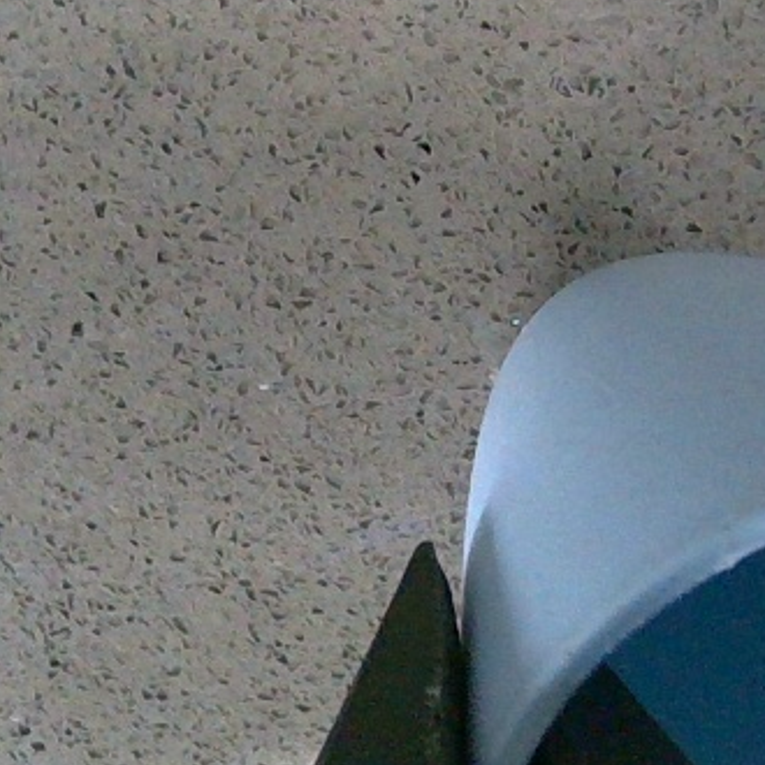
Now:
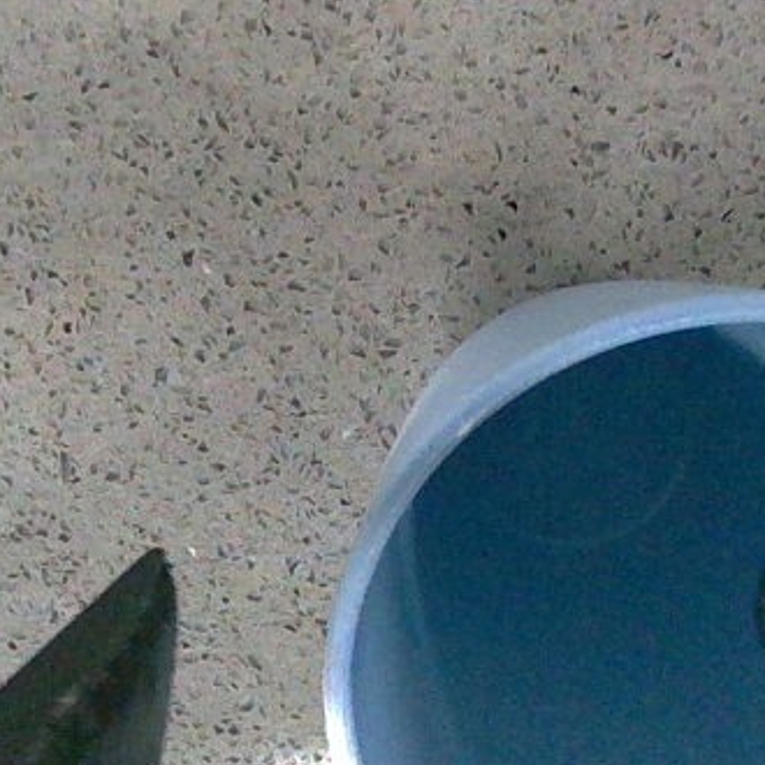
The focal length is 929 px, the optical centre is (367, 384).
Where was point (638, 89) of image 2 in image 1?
[551, 22]
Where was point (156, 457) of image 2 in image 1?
[75, 415]
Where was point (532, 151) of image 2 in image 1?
[443, 91]
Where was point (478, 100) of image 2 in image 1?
[387, 40]
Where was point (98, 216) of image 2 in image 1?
[11, 170]
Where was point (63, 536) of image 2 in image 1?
out of view
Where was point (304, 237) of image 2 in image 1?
[216, 186]
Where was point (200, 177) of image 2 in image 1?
[110, 127]
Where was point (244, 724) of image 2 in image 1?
[171, 688]
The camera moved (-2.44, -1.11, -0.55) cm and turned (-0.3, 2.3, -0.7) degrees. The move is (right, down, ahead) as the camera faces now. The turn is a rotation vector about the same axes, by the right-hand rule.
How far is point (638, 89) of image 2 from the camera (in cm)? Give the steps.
Same point in image 1: (551, 22)
Lens distortion: small
Without the rotation = (551, 22) rotated by (0.3, -2.3, 0.7) degrees = (517, 21)
Parallax in x = 517 - 638 = -121 px
Pixels from centre = 517 - 367 = 150 px
Depth = (focal length · move right - pixels from centre · move ahead) / parallax = (929 · (-2.44) - 150 · (-0.55)) / (-121) = (-2266.76 - (-82.5)) / (-121) = -2184.26 / (-121) = 18.1 cm
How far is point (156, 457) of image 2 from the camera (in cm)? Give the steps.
Same point in image 1: (75, 415)
Lens distortion: small
Without the rotation = (75, 415) rotated by (0.3, -2.3, 0.7) degrees = (33, 407)
Parallax in x = 33 - 156 = -123 px
Pixels from centre = 33 - 367 = -334 px
Depth = (focal length · move right - pixels from centre · move ahead) / parallax = (929 · (-2.44) - (-334) · (-0.55)) / (-123) = (-2266.76 - 183.7) / (-123) = -2450.46 / (-123) = 19.9 cm
